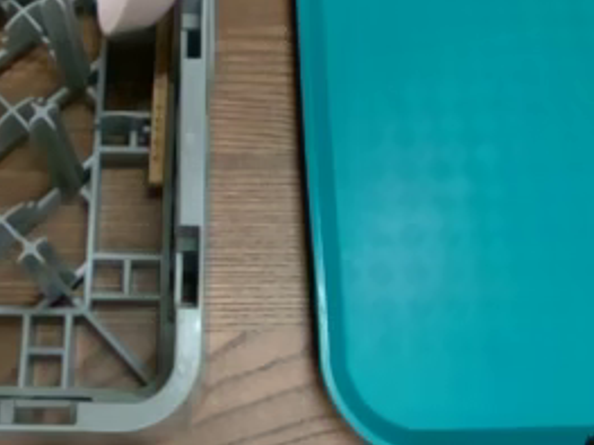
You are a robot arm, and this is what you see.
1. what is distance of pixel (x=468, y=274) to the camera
37.6 centimeters
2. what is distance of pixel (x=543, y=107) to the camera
40.7 centimeters
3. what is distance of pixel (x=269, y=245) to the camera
36.4 centimeters
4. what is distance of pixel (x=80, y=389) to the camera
31.9 centimeters
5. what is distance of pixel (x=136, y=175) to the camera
35.8 centimeters
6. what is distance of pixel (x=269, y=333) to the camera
35.3 centimeters
